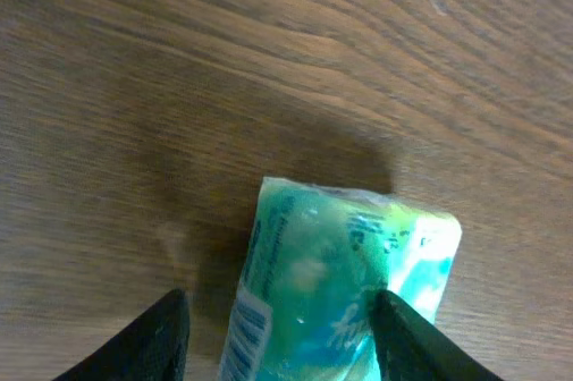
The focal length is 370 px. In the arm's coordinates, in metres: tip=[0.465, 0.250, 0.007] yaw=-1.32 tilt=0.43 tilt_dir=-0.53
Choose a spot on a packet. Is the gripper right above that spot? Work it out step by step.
Packet: pixel (346, 244)
Where the gripper would land: (278, 310)
Error right in the picture ≈ 0.011 m
Error up in the picture ≈ 0.021 m
Picture right, in the arm's axes = (cos(yaw), sin(yaw)) = (cos(-1.32), sin(-1.32)) = (0.248, -0.969)
Picture up, in the arm's axes = (-sin(yaw), cos(yaw)) = (0.969, 0.248)
Move = error right × picture right + error up × picture up = 0.011 × (0.248, -0.969) + 0.021 × (0.969, 0.248) = (0.023, -0.005) m
New position = tip + move = (0.465, 0.250) + (0.023, -0.005) = (0.488, 0.245) m
Distance to move = √(0.023² + (-0.005)²) = 0.024 m
Lined up (within 0.02 m)? 0.024 ≥ 0.02, so no
